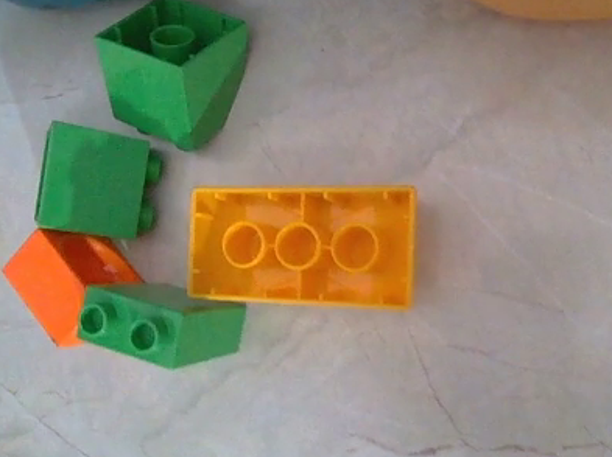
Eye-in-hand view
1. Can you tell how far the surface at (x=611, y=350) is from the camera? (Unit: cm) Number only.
16
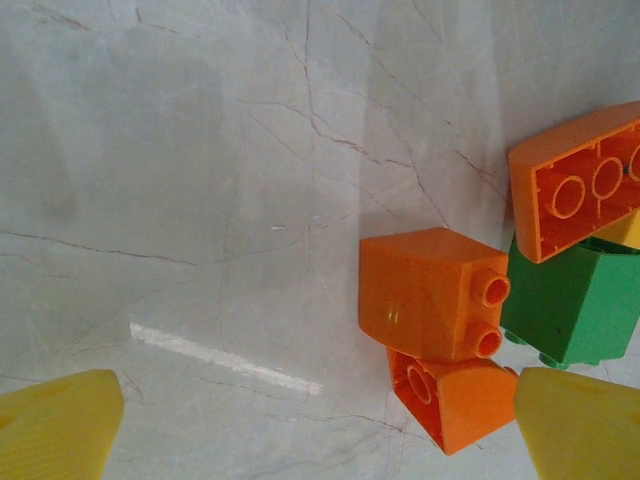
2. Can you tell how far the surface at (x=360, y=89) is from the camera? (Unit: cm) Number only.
11
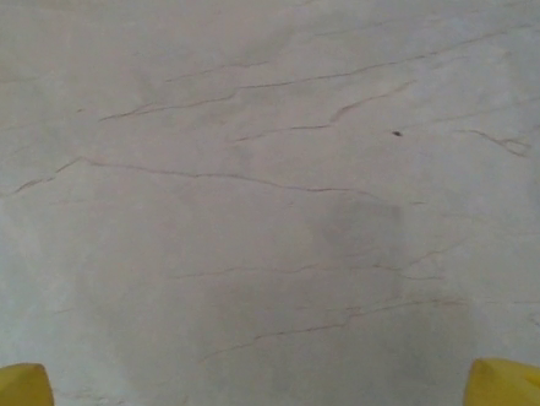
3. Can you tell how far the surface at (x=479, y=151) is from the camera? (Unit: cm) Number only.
15
